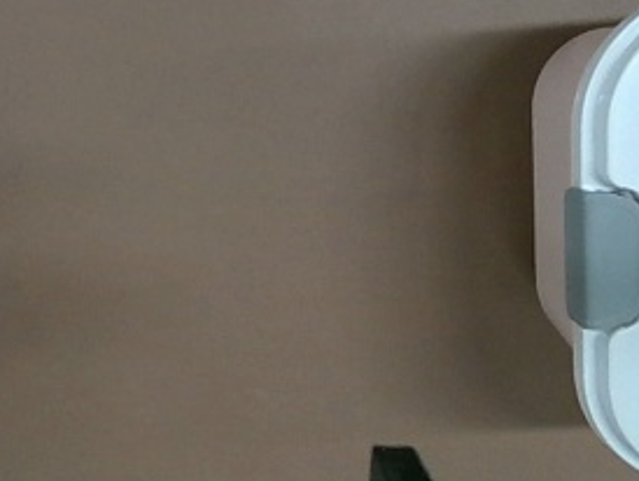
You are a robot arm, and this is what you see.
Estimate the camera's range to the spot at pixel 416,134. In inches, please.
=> The depth is 22.5 in.
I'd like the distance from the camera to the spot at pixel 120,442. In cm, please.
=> Approximately 59.9 cm.
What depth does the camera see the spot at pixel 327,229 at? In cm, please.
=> Around 57.9 cm.
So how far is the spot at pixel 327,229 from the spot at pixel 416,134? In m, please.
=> Estimated: 0.081 m.
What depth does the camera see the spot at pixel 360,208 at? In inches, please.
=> 22.8 in, roughly.
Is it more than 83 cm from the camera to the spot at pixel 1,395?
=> no
